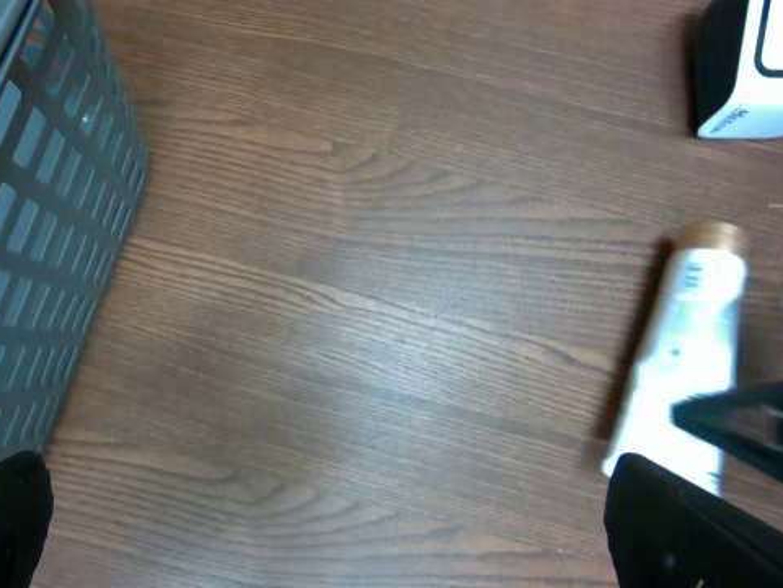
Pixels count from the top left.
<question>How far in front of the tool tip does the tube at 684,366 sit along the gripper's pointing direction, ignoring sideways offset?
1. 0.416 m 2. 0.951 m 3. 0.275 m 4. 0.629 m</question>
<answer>3</answer>
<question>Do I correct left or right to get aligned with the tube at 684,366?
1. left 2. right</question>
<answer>2</answer>
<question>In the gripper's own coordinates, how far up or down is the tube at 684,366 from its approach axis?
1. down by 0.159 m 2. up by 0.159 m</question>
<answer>1</answer>
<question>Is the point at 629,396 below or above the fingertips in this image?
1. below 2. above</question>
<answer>2</answer>
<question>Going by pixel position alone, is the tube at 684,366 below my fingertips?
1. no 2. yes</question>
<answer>1</answer>
